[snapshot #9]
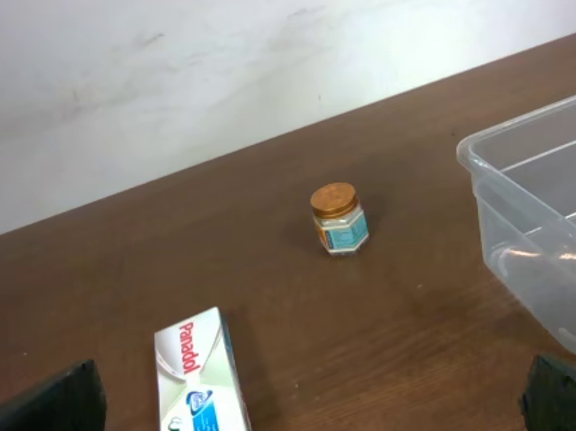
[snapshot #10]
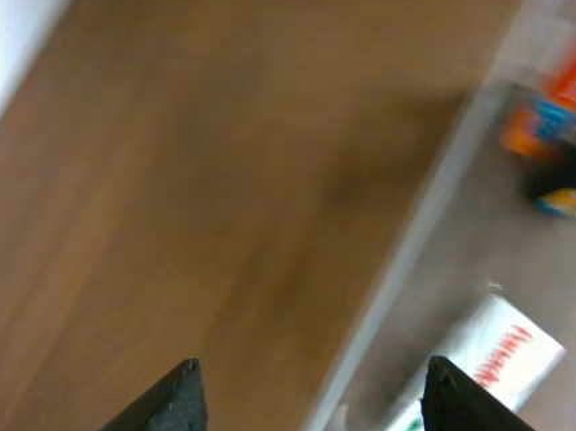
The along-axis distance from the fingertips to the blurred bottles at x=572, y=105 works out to 169 mm.
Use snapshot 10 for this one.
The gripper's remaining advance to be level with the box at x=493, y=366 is 128 mm.
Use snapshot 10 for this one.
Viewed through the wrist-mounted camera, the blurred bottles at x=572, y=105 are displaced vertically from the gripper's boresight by 28 mm up.
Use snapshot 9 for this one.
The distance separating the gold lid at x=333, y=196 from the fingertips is 283 mm.
